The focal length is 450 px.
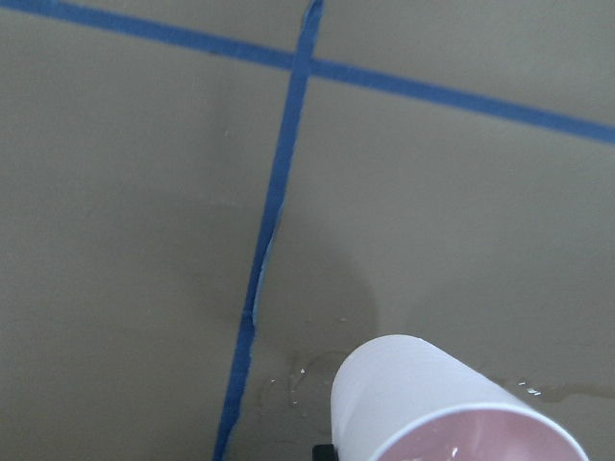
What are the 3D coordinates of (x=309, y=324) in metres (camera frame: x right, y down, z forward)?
(0.001, 0.054, 0.266)

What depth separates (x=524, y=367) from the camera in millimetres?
273

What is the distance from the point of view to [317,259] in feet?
0.87

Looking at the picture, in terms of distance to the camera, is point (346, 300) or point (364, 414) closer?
point (364, 414)

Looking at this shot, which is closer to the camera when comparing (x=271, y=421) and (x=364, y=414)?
(x=364, y=414)

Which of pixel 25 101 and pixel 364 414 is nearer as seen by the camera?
pixel 364 414

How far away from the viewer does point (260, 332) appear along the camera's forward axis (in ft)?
0.87

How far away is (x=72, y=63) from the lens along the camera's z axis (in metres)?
0.25

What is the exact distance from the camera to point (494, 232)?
27.0cm

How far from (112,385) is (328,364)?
0.13 metres

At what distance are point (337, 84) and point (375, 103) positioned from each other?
0.081 ft

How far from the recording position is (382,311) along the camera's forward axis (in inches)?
10.55

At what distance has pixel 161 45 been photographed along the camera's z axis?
0.842 ft

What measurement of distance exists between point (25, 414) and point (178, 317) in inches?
4.13

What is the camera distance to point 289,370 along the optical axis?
265 mm

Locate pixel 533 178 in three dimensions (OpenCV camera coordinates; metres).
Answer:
(0.138, -0.034, 0.273)

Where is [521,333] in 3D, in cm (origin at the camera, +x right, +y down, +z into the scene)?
(13.0, 6.1, 27.2)

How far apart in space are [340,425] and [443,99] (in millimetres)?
196

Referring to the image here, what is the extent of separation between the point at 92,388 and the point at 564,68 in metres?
0.34

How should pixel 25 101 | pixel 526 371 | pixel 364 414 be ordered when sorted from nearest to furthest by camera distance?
pixel 364 414 → pixel 25 101 → pixel 526 371

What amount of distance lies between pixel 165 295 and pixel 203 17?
162 millimetres

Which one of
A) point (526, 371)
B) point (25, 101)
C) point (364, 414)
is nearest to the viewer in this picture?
point (364, 414)

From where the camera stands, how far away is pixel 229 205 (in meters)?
0.26
